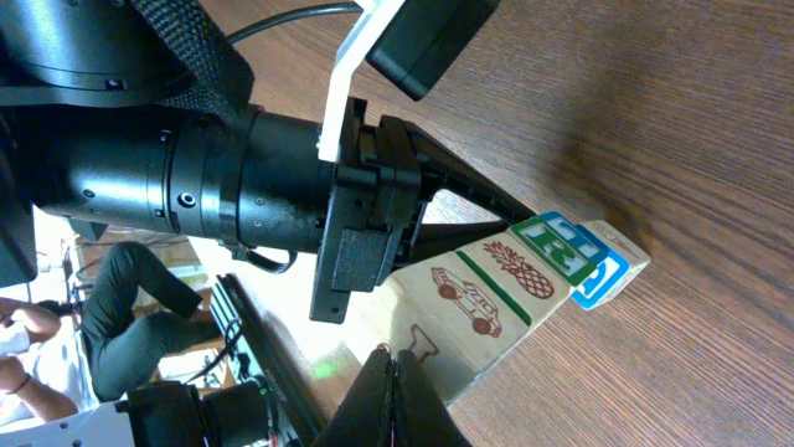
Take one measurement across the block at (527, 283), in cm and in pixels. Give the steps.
Physical size ≈ 3.2 cm
Edge pixels: (489, 237), (551, 313)
Apparent size = √((551 − 489)² + (313 − 237)²) = 98 px
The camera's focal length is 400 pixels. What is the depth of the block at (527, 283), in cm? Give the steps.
Distance = focal length × physical size ÷ apparent size = 400 × 3.2 ÷ 98 = 13.1 cm
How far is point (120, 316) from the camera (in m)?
1.601
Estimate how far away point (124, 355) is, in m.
1.327
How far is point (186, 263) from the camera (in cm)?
213.8
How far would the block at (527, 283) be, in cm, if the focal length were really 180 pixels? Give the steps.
Distance = focal length × physical size ÷ apparent size = 180 × 3.2 ÷ 98 = 5.9 cm
